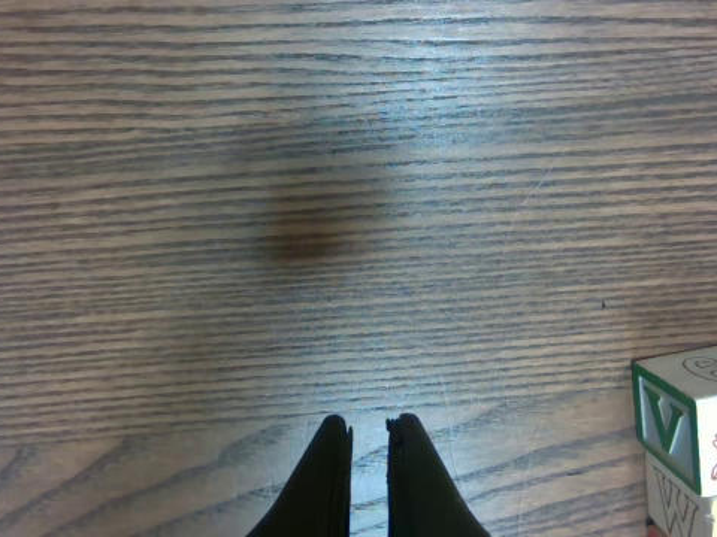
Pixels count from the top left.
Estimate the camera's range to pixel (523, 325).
150 millimetres
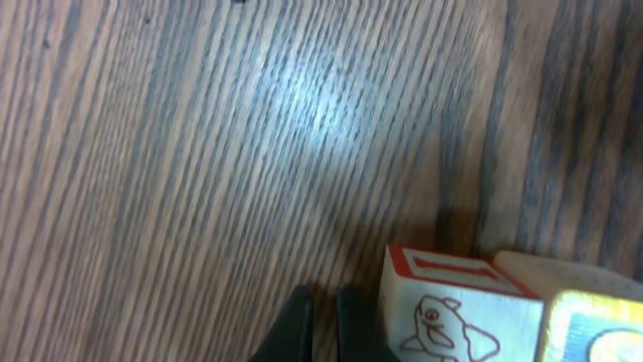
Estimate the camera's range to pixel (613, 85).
86 millimetres
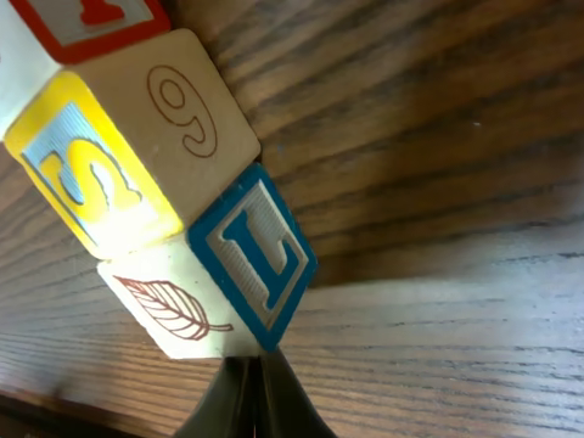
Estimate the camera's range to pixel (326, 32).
68 millimetres
